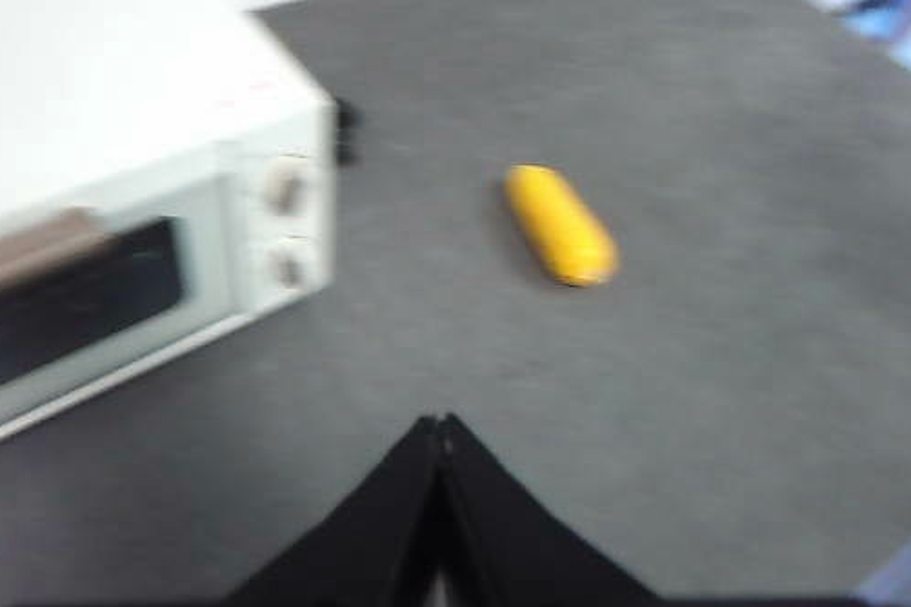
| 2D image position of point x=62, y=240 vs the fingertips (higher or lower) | higher |
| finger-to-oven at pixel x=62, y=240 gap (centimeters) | 34.8 |
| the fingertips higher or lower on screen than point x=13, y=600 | higher |
